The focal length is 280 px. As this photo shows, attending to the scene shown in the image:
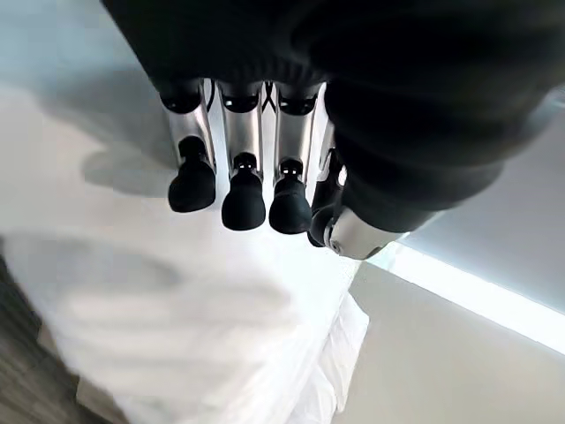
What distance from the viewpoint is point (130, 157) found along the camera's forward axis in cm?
15.5

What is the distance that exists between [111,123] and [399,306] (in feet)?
4.853

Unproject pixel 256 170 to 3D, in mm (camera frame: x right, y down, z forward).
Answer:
(-17, -31, 146)

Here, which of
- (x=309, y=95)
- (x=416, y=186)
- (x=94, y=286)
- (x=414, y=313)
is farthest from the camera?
(x=414, y=313)

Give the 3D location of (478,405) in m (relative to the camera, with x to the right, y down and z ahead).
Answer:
(0.796, 0.745, 1.160)

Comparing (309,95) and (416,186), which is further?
(309,95)

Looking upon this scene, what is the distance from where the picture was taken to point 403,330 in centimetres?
130.6

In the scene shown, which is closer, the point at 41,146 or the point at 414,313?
the point at 41,146

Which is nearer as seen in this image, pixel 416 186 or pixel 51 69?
pixel 416 186

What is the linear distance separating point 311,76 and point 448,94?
4.0cm

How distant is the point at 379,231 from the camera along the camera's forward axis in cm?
9.9

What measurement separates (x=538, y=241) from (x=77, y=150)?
1817 millimetres

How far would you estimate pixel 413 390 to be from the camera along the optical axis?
114.0 cm

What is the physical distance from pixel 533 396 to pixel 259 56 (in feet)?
5.922

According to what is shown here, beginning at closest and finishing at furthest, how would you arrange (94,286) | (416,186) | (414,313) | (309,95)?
(416,186), (309,95), (94,286), (414,313)

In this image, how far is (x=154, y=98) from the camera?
0.149 m

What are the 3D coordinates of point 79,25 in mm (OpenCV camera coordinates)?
(-94, -91, 123)

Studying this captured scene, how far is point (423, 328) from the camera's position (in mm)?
1343

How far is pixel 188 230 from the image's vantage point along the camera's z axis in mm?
183

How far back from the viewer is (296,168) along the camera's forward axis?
143 millimetres

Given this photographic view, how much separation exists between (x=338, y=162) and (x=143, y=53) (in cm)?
9.1

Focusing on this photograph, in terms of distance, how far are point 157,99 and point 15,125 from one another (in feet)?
0.208

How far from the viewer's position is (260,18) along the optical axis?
0.195ft
